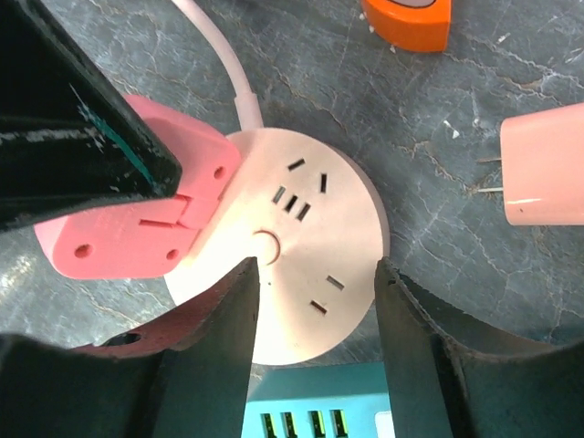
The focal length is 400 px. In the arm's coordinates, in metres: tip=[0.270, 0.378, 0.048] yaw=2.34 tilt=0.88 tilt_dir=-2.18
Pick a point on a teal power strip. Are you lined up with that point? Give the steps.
Teal power strip: at (318, 401)
Going straight down, the gripper lands at: (322, 261)
Offset right in the image ≈ -0.001 m
Offset up in the image ≈ -0.059 m
Image right, in the arm's axes = (cos(yaw), sin(yaw)) = (cos(2.34), sin(2.34)) = (-0.696, 0.718)
Image up, in the arm's axes = (-sin(yaw), cos(yaw)) = (-0.718, -0.696)
Move = offset right × image right + offset up × image up = -0.001 × (-0.696, 0.718) + (-0.059) × (-0.718, -0.696) = (0.043, 0.040) m
New position = tip + move = (0.270, 0.378) + (0.043, 0.040) = (0.313, 0.418) m
Distance to move = √(0.043² + 0.040²) = 0.059 m
Lined up (within 0.02 m)? 0.059 ≥ 0.02, so no
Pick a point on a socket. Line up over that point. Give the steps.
Socket: at (299, 218)
Going straight down, the gripper lands at: (322, 261)
Offset right in the image ≈ -0.010 m
Offset up in the image ≈ 0.017 m
Image right, in the arm's axes = (cos(yaw), sin(yaw)) = (cos(2.34), sin(2.34)) = (-0.696, 0.718)
Image up, in the arm's axes = (-sin(yaw), cos(yaw)) = (-0.718, -0.696)
Move = offset right × image right + offset up × image up = -0.010 × (-0.696, 0.718) + 0.017 × (-0.718, -0.696) = (-0.005, -0.019) m
New position = tip + move = (0.270, 0.378) + (-0.005, -0.019) = (0.265, 0.359) m
Distance to move = √((-0.005)² + (-0.019)²) = 0.01965 m
Already lined up (within 0.02 m)? 0.01965 < 0.02, so yes
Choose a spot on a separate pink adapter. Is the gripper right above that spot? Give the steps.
Separate pink adapter: at (128, 241)
Going straight down, the gripper lands at: (322, 261)
Offset right in the image ≈ -0.065 m
Offset up in the image ≈ 0.009 m
Image right, in the arm's axes = (cos(yaw), sin(yaw)) = (cos(2.34), sin(2.34)) = (-0.696, 0.718)
Image up, in the arm's axes = (-sin(yaw), cos(yaw)) = (-0.718, -0.696)
Move = offset right × image right + offset up × image up = -0.065 × (-0.696, 0.718) + 0.009 × (-0.718, -0.696) = (0.039, -0.053) m
New position = tip + move = (0.270, 0.378) + (0.039, -0.053) = (0.309, 0.325) m
Distance to move = √(0.039² + (-0.053)²) = 0.066 m
Lined up (within 0.02 m)? 0.066 ≥ 0.02, so no
